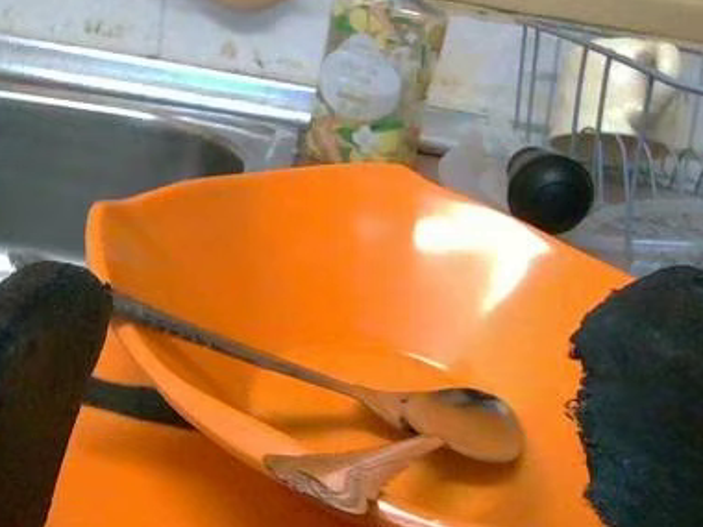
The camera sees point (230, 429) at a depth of 15.7 cm.
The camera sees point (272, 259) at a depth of 28.7 cm.
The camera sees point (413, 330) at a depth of 29.8 cm.
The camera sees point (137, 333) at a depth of 18.3 cm.
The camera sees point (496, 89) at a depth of 64.0 cm.
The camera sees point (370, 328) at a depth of 29.8 cm.
